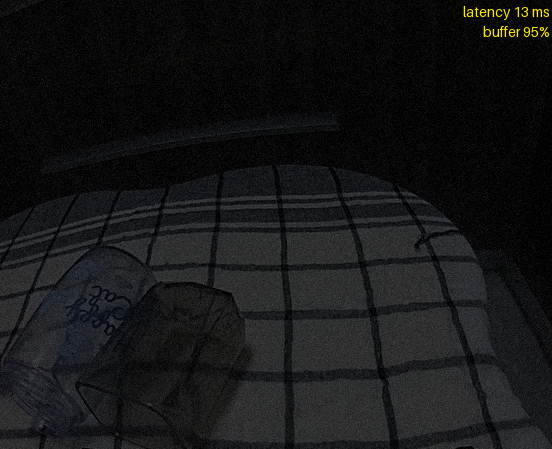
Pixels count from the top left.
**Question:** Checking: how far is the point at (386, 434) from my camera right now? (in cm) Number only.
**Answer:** 22.5

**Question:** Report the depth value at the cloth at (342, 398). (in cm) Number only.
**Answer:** 25.0

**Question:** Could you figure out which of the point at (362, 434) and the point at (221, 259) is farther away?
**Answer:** point at (221, 259)

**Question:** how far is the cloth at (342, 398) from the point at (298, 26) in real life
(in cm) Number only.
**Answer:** 64.6

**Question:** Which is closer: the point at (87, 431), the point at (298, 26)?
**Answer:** point at (87, 431)

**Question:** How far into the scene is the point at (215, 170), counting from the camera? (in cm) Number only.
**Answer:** 85.8

